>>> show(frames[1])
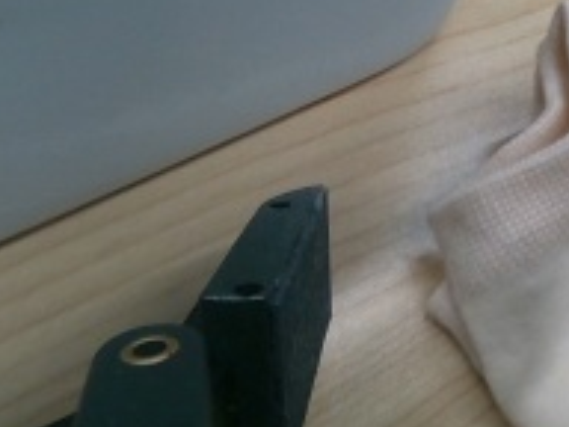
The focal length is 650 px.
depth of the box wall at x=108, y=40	9.8 cm
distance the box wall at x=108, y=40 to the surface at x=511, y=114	9.6 cm
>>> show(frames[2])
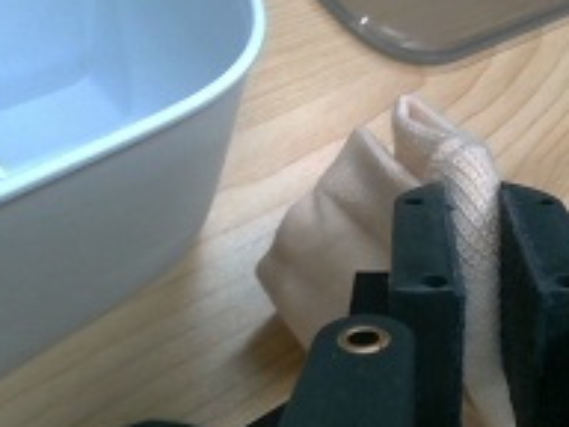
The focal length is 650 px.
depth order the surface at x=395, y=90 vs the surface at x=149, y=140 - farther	the surface at x=395, y=90
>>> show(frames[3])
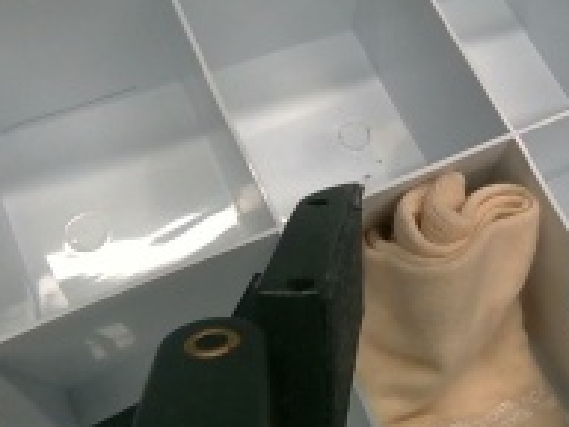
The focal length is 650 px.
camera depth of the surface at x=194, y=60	16.4 cm
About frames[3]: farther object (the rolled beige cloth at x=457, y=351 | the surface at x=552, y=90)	the surface at x=552, y=90
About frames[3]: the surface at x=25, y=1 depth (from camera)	16.7 cm
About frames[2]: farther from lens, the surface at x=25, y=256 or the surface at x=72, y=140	the surface at x=72, y=140
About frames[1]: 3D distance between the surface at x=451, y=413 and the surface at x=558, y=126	5.6 cm
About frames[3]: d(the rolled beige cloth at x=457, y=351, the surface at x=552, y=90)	12.2 cm
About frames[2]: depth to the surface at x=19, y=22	18.4 cm
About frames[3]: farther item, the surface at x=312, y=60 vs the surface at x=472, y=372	the surface at x=312, y=60
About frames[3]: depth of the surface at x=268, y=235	14.1 cm
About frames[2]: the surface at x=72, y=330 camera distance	17.3 cm
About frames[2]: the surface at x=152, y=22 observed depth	18.2 cm
